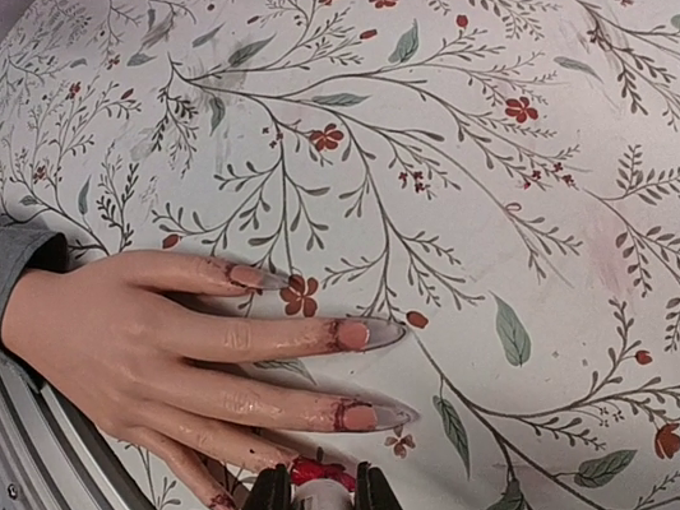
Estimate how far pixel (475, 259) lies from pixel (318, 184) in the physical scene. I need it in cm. 7.5 centimeters
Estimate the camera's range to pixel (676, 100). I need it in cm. 14.7 centimeters
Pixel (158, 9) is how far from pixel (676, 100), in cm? 34.9 centimeters
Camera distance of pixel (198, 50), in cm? 24.9 centimeters
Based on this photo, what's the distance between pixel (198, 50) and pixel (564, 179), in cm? 22.6 centimeters
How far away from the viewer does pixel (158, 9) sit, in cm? 28.8 centimeters
